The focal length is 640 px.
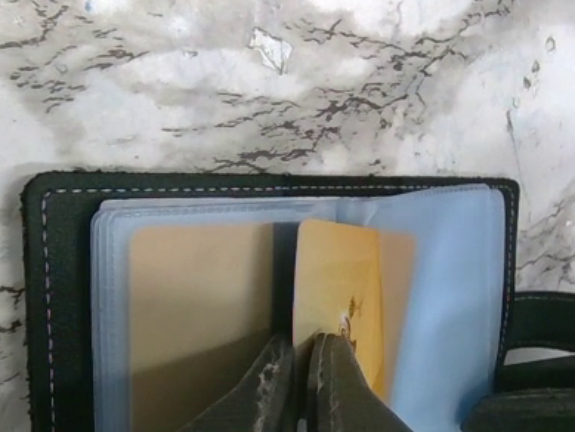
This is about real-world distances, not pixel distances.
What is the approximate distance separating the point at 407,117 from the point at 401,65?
1.4cm

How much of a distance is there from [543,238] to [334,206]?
0.111 metres

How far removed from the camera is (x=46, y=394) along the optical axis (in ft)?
0.407

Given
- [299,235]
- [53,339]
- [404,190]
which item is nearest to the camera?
[53,339]

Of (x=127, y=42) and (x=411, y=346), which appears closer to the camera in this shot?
(x=127, y=42)

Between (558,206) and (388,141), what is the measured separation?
0.097m

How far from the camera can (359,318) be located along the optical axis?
0.529ft

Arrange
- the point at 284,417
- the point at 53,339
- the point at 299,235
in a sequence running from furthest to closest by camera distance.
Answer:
the point at 299,235, the point at 53,339, the point at 284,417

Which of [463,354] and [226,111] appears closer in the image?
[226,111]

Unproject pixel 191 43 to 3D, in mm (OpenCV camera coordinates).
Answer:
(-20, -36, 141)

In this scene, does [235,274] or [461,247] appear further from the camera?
[461,247]

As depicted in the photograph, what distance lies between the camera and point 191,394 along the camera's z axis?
0.468 ft

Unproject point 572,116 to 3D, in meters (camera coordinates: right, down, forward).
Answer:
(0.108, -0.038, 0.236)

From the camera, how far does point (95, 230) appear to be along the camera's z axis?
0.409ft

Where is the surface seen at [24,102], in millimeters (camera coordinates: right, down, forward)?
(-47, -20, 122)

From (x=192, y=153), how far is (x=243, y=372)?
0.052 metres

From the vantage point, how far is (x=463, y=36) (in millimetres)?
193

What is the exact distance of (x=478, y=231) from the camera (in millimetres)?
194

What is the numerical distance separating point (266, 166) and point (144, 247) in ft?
0.127

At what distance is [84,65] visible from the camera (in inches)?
5.03

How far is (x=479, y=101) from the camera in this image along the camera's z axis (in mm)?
202

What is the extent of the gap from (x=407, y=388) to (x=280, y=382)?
0.269 ft

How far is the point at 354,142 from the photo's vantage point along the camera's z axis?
17.1 cm
